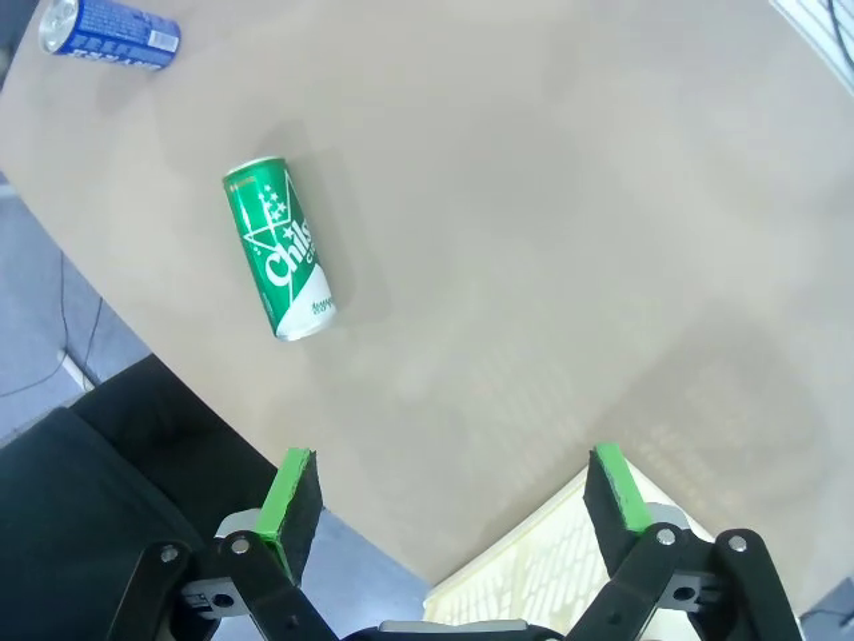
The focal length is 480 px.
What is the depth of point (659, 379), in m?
0.343
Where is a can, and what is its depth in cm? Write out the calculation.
Pixel: (274, 233)
Opposite edges: (247, 259), (311, 237)
Size in the image = √((311 - 247)² + (259 - 237)²) = 68 px
True size ≈ 5.0 cm
Depth = focal length × true size / size in the image = 480 × 5.0 / 68 = 35.3 cm
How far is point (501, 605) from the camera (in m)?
0.331
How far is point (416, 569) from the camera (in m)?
0.441
